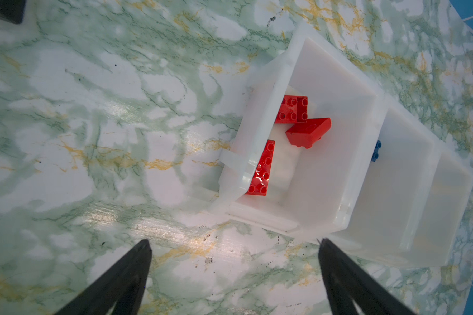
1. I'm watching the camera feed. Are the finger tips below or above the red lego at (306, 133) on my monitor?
below
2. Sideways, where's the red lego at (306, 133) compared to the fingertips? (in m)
right 0.085 meters
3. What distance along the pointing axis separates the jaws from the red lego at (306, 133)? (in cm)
12.5 centimeters
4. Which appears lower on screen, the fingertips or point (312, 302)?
point (312, 302)
